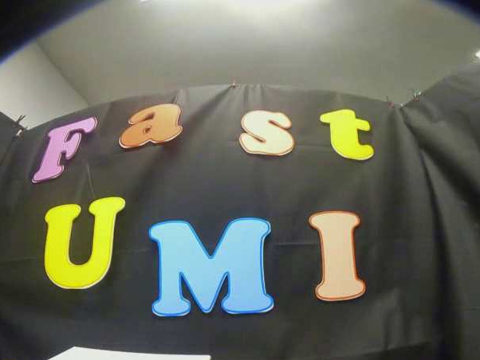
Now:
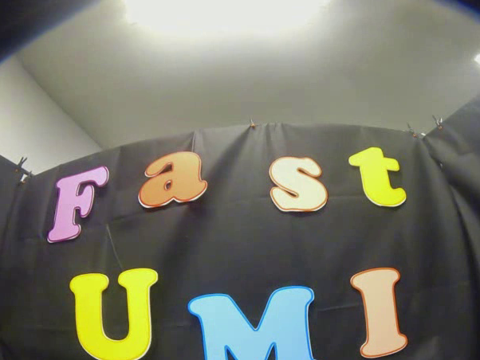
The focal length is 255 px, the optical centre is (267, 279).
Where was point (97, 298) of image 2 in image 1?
[67, 226]
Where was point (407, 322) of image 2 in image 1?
[365, 268]
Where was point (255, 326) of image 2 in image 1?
[210, 254]
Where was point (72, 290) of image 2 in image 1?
[47, 220]
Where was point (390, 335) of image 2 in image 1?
[347, 279]
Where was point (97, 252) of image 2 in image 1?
[75, 188]
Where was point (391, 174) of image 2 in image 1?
[360, 132]
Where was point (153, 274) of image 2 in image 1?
[121, 202]
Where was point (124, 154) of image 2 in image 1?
[113, 107]
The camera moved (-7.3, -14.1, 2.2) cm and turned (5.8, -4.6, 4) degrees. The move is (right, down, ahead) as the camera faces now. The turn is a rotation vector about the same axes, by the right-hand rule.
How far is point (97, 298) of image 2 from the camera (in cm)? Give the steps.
In image 1: (67, 226)
Lens distortion: too large to triangulate
Estimated depth: about 63.2 cm
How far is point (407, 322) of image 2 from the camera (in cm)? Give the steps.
In image 1: (365, 268)
Lens distortion: too large to triangulate
Estimated depth: about 69.6 cm
